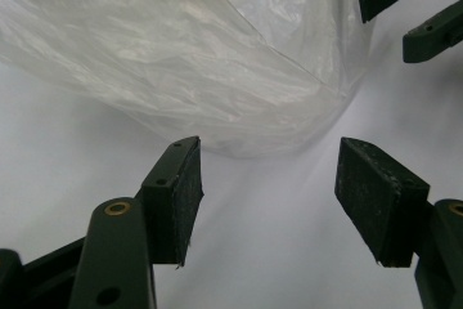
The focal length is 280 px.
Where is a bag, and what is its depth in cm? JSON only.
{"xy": [181, 71], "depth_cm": 19.1}
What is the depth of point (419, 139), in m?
0.21
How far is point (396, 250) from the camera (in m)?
0.07
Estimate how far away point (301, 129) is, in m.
0.19
